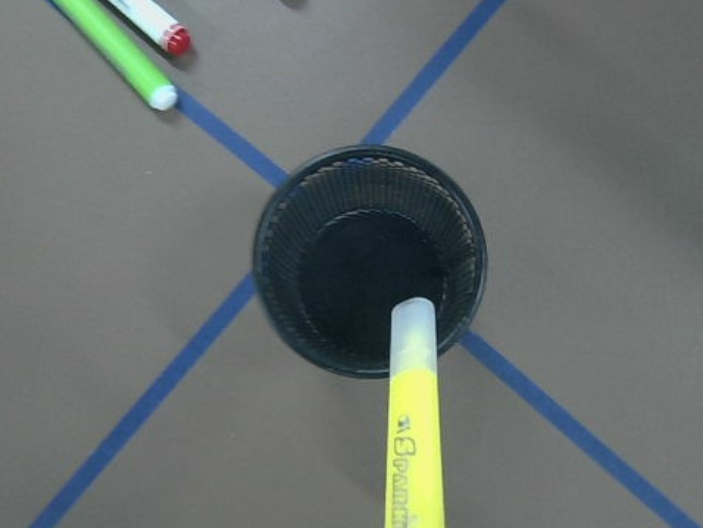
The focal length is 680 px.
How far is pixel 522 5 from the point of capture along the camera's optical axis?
0.38 m

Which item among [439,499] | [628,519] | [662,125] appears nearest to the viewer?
[439,499]

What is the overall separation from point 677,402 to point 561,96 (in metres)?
0.17

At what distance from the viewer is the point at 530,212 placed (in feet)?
1.19

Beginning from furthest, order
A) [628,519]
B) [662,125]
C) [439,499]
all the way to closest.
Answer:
[662,125] → [628,519] → [439,499]

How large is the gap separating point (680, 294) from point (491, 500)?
0.15 m

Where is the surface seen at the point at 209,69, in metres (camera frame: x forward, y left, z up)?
(0.380, 0.077, 0.106)

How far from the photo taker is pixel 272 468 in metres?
0.35

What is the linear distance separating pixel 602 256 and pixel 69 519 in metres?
0.31

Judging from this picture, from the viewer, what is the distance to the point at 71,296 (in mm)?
368

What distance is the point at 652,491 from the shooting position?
343 mm

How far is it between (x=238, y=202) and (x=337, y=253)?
6.4cm

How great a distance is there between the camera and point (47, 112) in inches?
15.01

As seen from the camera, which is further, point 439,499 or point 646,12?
point 646,12

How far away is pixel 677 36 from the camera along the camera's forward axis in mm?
370

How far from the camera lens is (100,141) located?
0.38m

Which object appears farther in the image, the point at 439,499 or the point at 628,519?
the point at 628,519

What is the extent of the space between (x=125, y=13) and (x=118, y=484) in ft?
0.82

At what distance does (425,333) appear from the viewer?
23.7 cm

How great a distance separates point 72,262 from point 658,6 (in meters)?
0.34

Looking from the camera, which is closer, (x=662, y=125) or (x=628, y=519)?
(x=628, y=519)

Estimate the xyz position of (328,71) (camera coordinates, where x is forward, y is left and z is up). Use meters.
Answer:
(0.377, 0.012, 0.105)

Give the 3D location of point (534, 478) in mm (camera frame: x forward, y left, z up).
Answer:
(347, -95, -111)
